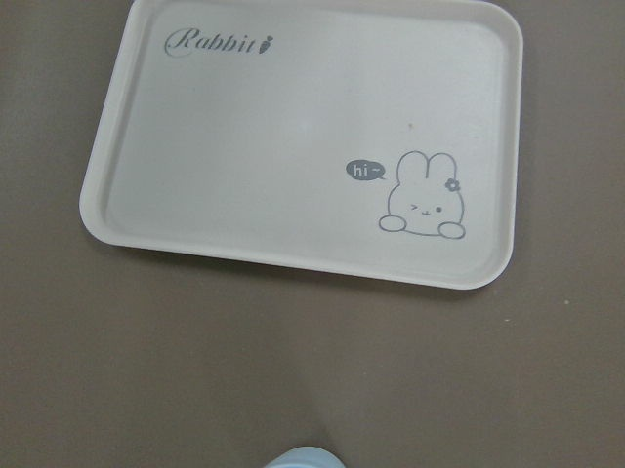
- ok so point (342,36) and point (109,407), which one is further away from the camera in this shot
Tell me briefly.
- Of point (342,36) and point (109,407), the more distant from the viewpoint is point (342,36).
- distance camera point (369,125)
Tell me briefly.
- Along the camera's viewing axis, point (369,125) is 33.9 cm out.
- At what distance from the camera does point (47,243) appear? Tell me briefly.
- Along the camera's viewing axis, point (47,243) is 33.6 cm out.
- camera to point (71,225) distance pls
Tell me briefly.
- In camera coordinates, point (71,225) has a depth of 33.8 cm.
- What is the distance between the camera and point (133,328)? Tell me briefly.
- The z-distance from the camera to point (133,328) is 31.7 cm.
